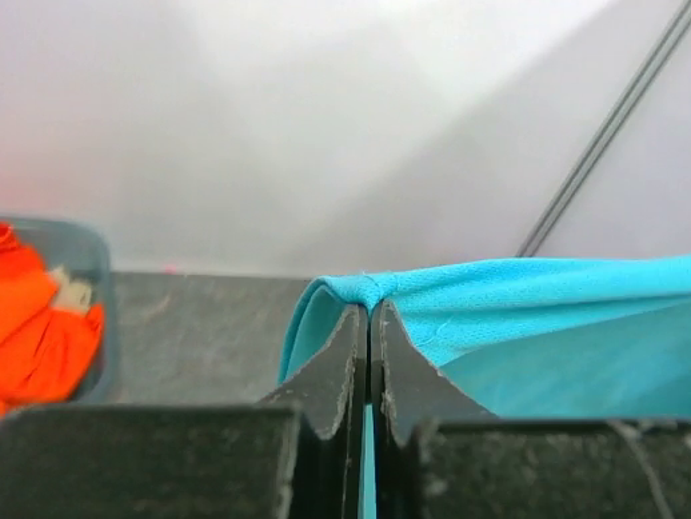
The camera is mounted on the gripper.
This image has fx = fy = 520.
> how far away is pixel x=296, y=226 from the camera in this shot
97.7 centimetres
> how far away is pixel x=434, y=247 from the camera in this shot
113.3 centimetres
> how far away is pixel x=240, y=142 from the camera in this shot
83.1 centimetres
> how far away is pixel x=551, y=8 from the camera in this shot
82.8 centimetres
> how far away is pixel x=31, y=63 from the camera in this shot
67.2 centimetres
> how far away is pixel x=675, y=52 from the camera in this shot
91.8 centimetres
